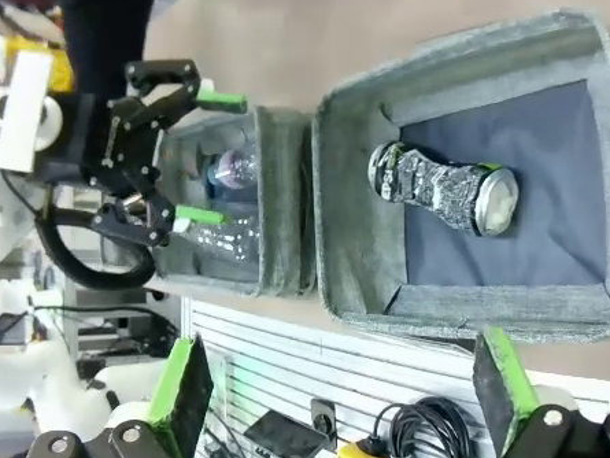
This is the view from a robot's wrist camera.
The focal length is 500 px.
1. What's the depth of the basket at [342, 162] in this frame?
It's roughly 489 millimeters from the lens.
2. How far is point [244, 417] from where the picture was taken?
It's roughly 967 millimeters from the lens.
3. Tell me the distance from the viewpoint to point [313, 266].
584 millimeters from the camera.
4. depth check: point [318, 392] vs point [406, 369], which is farther
Looks like point [318, 392].
5. From where this photo was taken, how far away is point [70, 320]?
The depth is 2259 millimeters.
6. depth from camera for point [499, 111]
402 millimeters or so.
7. Please determine how far apart the basket at [342, 162] and point [318, 392] are.
It's about 459 millimeters.
8. what is distance between point [406, 369] and point [51, 296]
I get 2185 millimeters.
